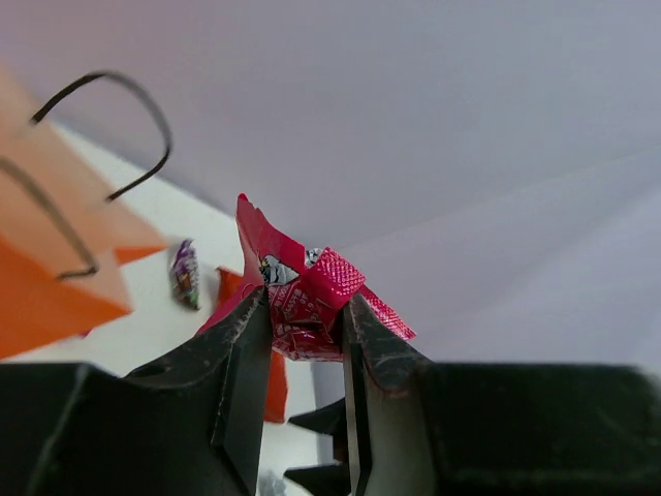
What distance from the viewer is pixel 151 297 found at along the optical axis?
631mm

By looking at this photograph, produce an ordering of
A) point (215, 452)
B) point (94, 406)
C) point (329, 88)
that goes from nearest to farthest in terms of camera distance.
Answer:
1. point (94, 406)
2. point (215, 452)
3. point (329, 88)

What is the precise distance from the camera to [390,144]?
2.369 feet

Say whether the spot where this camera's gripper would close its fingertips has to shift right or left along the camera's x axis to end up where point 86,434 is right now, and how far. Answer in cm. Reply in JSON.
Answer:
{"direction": "left", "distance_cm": 1.7}

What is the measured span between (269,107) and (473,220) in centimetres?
55.0

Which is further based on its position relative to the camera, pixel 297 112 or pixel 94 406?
pixel 297 112

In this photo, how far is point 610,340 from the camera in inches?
28.65

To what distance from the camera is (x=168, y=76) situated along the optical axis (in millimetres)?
561

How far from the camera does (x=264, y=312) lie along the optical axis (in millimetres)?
125

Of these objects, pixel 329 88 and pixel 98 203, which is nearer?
pixel 98 203

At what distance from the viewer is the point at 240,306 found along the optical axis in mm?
121

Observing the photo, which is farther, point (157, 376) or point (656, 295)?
point (656, 295)

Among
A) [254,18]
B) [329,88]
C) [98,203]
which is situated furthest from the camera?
[329,88]

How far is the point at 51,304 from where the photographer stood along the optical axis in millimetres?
284

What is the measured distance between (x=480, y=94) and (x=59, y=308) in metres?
0.625

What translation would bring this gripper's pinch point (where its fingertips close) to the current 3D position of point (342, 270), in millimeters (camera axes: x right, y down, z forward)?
(12, -11, -17)

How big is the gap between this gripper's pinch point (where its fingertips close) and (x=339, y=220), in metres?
0.824

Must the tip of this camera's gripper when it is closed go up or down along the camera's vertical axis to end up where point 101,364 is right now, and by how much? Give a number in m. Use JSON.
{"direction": "down", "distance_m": 0.133}

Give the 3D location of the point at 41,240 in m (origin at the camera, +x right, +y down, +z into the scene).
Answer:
(-0.184, -0.008, 0.262)

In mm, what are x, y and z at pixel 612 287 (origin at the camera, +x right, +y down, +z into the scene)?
(544, 67, 751)

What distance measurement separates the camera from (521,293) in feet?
2.732

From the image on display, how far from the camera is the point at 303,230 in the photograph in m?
1.003

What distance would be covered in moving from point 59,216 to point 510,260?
0.828m

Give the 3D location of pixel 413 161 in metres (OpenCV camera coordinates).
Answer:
(0.174, -0.172, 0.774)

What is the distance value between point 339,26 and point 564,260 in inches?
24.83

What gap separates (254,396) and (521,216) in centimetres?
90.3

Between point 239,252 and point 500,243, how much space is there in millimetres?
564
